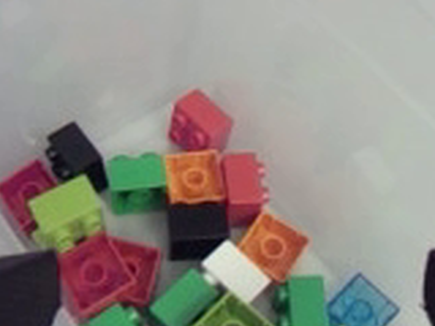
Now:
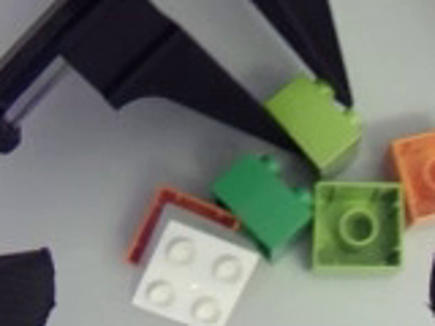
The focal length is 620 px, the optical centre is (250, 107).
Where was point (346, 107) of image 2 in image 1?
out of view
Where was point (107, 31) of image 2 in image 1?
out of view
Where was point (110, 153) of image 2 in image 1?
out of view
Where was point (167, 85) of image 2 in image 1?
out of view
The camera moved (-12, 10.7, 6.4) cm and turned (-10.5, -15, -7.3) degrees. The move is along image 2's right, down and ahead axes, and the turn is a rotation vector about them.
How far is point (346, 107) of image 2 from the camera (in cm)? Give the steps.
Same point in image 1: out of view, so can't triangulate
Depth by eye ≈ 22.5 cm
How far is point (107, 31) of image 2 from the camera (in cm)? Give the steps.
Same point in image 1: out of view, so can't triangulate
Depth by eye ≈ 17.3 cm
